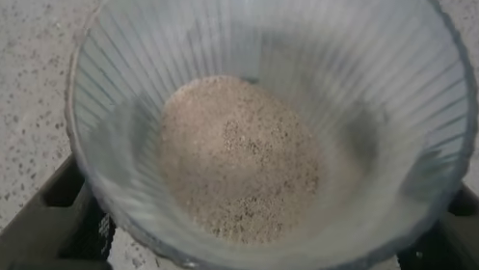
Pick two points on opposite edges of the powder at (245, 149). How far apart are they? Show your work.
True span: about 7.6 cm
Edge pixels: (185, 210), (288, 107)
Apparent span = sqrt((288 - 185)^2 + (210 - 107)^2) = 146 px
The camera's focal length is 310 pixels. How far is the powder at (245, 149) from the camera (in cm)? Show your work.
Distance from the camera = focal length * true span / apparent span = 310 * 7.6 / 146 = 16.1 cm
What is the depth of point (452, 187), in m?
0.08
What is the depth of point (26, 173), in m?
0.17
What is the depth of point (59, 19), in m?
0.21
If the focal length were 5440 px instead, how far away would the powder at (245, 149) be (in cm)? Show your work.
Distance from the camera = focal length * true span / apparent span = 5440 * 7.6 / 146 = 283.2 cm
